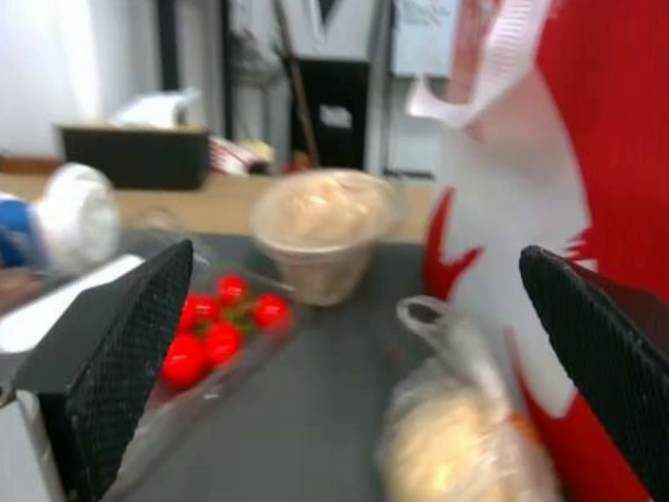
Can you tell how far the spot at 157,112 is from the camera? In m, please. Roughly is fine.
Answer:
0.68 m
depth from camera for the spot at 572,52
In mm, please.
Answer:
202 mm
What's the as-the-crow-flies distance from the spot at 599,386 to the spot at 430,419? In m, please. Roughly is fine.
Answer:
0.13 m
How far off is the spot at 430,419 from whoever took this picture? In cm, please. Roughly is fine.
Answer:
22 cm
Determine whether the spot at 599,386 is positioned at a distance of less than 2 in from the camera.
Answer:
no
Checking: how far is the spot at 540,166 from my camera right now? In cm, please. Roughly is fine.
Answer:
23 cm
